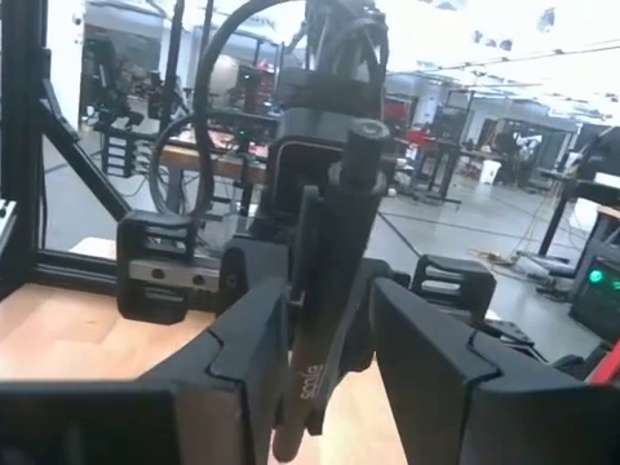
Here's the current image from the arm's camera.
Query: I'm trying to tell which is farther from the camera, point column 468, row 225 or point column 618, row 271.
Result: point column 468, row 225
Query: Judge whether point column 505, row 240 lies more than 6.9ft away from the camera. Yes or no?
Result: Yes
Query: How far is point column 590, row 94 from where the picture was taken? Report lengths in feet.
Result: 13.7
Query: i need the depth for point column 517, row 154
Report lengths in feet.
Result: 15.4
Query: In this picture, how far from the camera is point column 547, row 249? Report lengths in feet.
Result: 12.9
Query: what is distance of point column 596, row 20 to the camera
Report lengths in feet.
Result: 13.2
